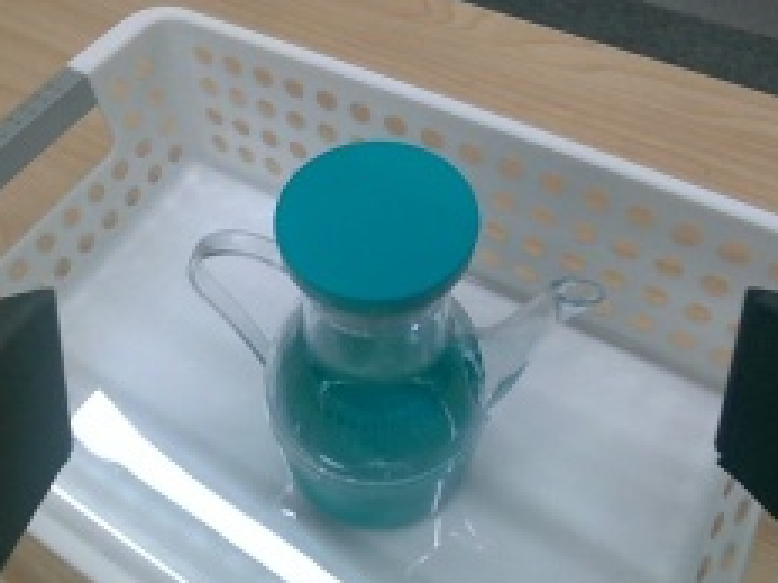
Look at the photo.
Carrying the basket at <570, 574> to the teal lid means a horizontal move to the left in the frame.
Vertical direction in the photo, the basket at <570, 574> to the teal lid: up.
